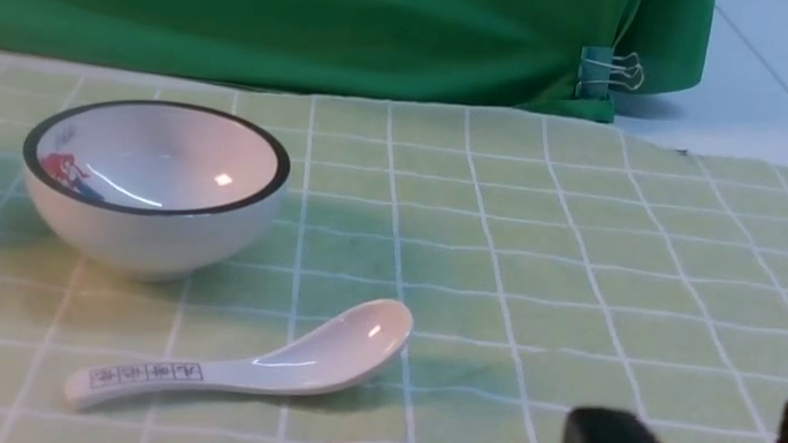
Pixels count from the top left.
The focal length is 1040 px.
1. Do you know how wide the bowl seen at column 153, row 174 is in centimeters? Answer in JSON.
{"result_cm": 9.9}
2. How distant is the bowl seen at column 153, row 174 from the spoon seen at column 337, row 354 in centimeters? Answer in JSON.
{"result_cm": 13.3}
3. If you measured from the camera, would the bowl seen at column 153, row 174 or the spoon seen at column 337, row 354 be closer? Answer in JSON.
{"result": "spoon"}
